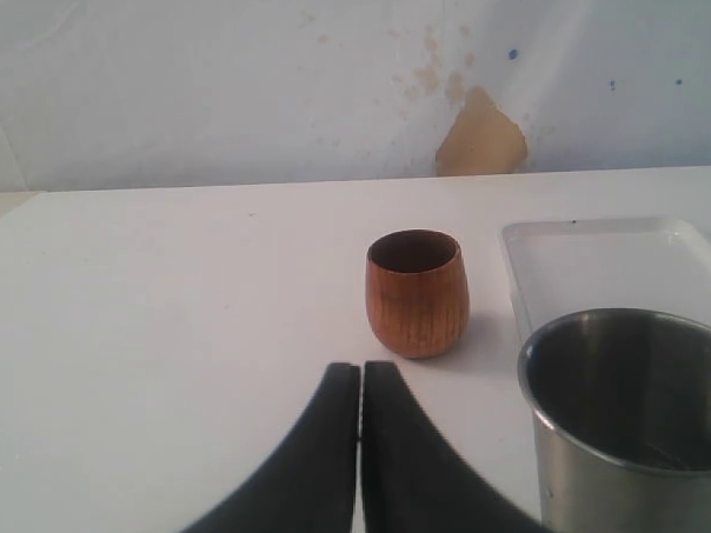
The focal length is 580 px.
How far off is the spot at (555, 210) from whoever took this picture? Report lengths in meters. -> 0.611 meters
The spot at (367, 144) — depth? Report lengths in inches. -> 29.3 inches
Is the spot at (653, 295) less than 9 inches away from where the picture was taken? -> No
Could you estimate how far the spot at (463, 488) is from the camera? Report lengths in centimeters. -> 7.3 centimeters
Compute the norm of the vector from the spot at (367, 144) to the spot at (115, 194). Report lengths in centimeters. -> 34.9 centimeters
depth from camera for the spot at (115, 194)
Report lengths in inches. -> 30.9 inches
